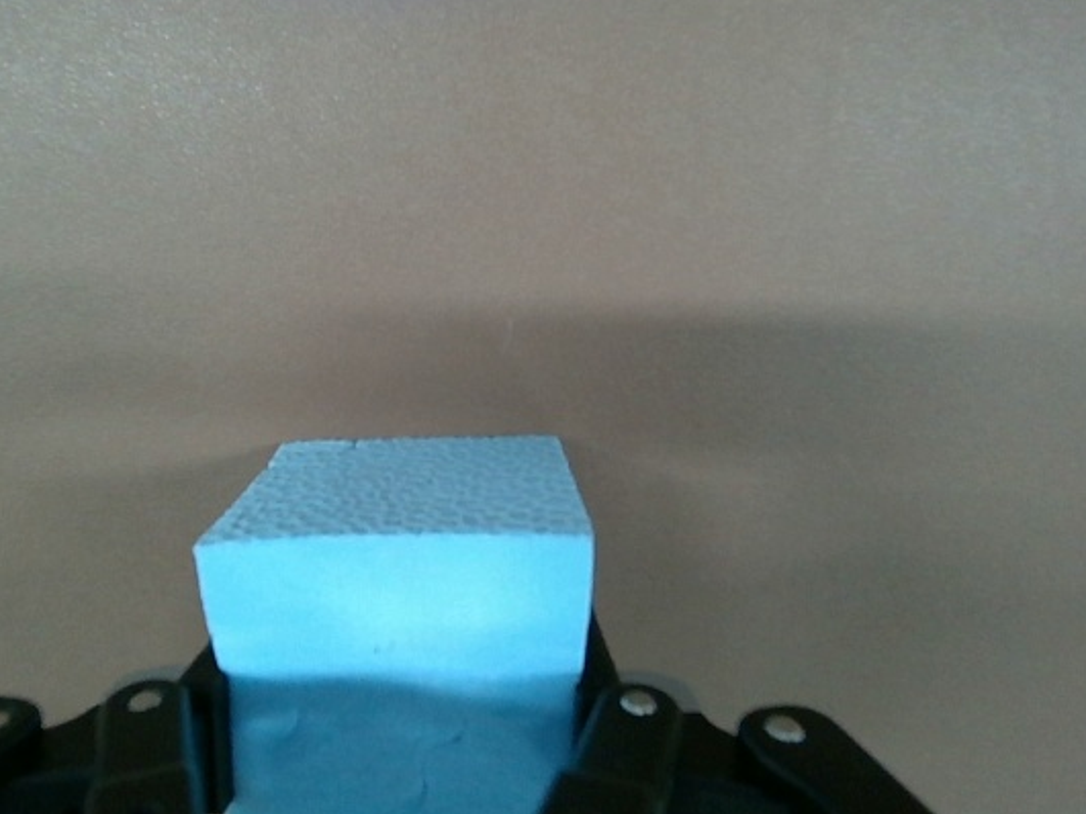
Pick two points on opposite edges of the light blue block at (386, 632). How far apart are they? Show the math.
Real size ≈ 5.7 cm
Edges: (211, 632), (585, 632)
Size in pixels = 585 - 211 = 374 px
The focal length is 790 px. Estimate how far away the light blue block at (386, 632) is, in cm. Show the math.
Distance from the camera = focal length * real size / size in pixels = 790 * 5.7 / 374 = 12.0 cm
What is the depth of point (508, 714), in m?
0.123
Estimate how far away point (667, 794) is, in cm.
9.3
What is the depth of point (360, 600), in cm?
11.9
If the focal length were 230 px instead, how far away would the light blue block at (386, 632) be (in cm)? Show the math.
Distance from the camera = focal length * real size / size in pixels = 230 * 5.7 / 374 = 3.5 cm
